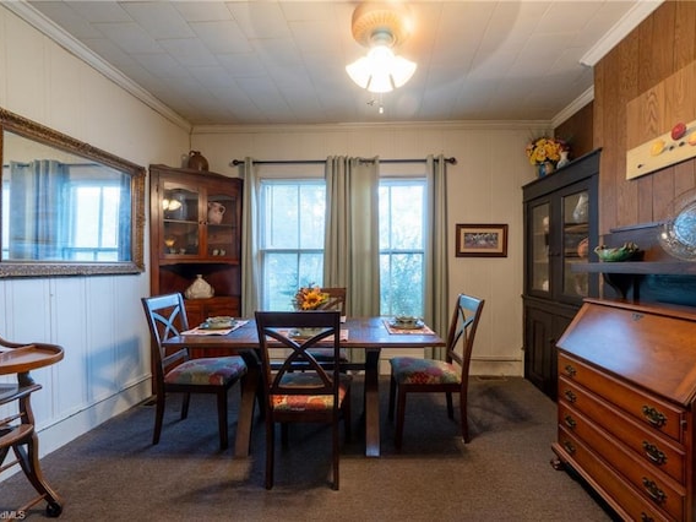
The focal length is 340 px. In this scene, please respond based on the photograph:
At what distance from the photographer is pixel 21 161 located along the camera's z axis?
2.05 metres

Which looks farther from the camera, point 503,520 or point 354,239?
point 354,239

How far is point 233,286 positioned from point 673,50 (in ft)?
12.5

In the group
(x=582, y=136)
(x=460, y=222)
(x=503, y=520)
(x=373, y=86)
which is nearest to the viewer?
(x=503, y=520)

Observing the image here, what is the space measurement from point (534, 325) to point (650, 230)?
160cm

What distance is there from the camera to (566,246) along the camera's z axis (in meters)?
2.74

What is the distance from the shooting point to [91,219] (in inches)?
100

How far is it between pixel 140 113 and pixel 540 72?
3.33 metres

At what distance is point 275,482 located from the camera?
6.12 feet

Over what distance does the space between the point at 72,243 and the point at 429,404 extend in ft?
9.39

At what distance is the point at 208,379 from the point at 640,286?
103 inches

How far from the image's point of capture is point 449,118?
11.3ft

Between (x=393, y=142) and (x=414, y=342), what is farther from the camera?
(x=393, y=142)

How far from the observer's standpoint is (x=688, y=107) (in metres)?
1.63

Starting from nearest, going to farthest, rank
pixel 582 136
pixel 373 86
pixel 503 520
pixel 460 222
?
pixel 503 520 → pixel 373 86 → pixel 582 136 → pixel 460 222

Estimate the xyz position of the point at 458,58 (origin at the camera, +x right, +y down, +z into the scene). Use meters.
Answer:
(0.79, -1.44, 2.41)

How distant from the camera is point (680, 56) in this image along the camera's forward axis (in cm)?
171

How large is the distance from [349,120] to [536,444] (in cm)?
322

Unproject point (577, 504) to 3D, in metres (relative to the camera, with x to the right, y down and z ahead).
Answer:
(1.13, 1.19, 1.63)

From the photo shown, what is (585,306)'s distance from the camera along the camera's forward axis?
189cm

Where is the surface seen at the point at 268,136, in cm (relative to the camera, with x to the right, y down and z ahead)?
(-84, -134, 375)

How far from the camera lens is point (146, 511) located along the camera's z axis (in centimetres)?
169
